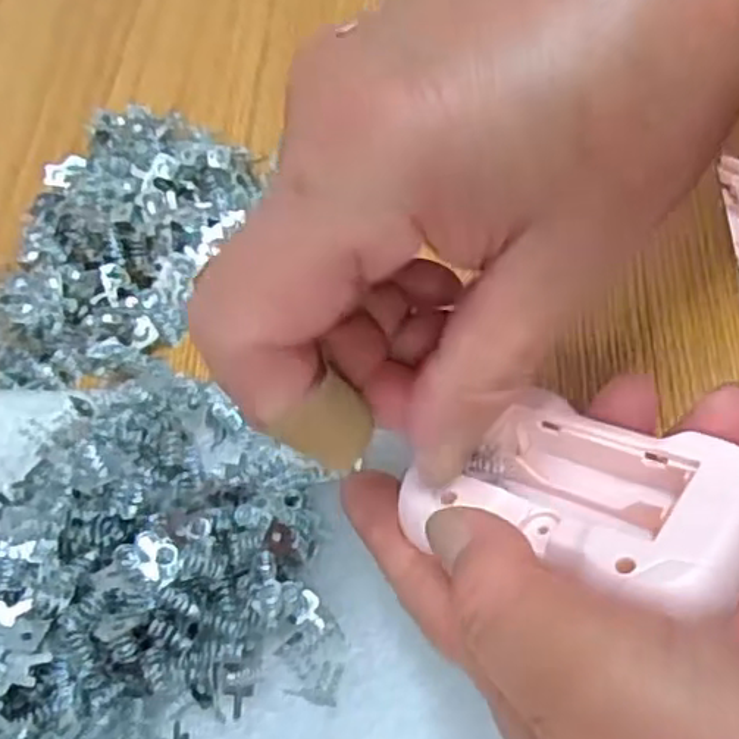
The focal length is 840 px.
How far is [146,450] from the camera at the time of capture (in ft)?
0.83

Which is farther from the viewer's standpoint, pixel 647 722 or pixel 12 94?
pixel 12 94

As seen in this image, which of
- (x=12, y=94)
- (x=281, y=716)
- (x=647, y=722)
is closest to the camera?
(x=647, y=722)

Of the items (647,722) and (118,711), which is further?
(118,711)

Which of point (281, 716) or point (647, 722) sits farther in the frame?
point (281, 716)

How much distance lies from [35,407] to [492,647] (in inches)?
7.63

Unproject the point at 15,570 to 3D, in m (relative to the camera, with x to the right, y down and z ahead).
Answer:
(-0.093, 0.056, 0.244)

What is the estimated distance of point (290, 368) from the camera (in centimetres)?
16.9

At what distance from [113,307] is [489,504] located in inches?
6.77

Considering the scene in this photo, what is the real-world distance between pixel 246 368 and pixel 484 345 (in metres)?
0.05

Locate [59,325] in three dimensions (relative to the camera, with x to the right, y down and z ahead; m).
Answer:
(-0.102, -0.013, 0.314)

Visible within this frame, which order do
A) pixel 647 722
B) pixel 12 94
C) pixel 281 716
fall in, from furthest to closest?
1. pixel 12 94
2. pixel 281 716
3. pixel 647 722

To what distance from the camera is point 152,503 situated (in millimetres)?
238

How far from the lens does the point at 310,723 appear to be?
0.22 metres

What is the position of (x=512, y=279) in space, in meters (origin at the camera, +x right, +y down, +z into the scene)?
(0.029, -0.018, 0.167)

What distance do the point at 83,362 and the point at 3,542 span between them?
75 mm

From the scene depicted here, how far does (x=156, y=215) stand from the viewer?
323 mm

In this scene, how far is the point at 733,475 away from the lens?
178mm

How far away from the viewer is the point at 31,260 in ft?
1.10

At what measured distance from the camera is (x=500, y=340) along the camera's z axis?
174 millimetres

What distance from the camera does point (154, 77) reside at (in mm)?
402

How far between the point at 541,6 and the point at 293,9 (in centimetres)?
28.3
